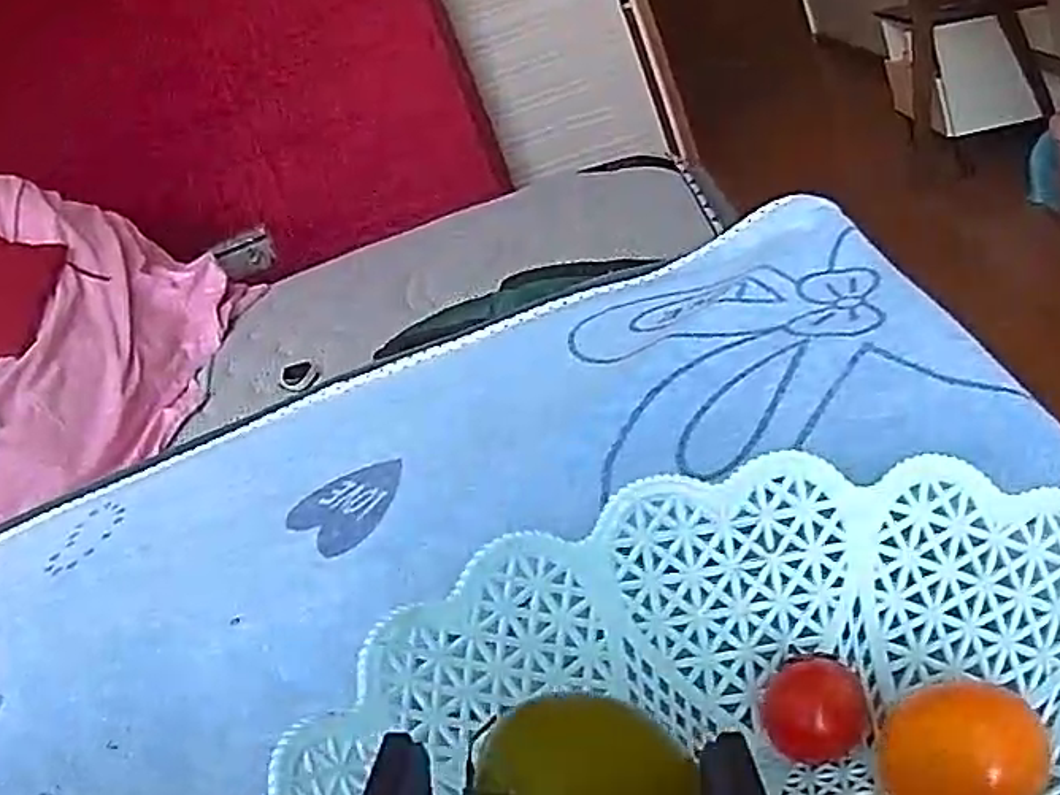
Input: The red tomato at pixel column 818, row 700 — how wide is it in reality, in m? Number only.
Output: 0.027
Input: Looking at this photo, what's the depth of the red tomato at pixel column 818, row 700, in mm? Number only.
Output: 236
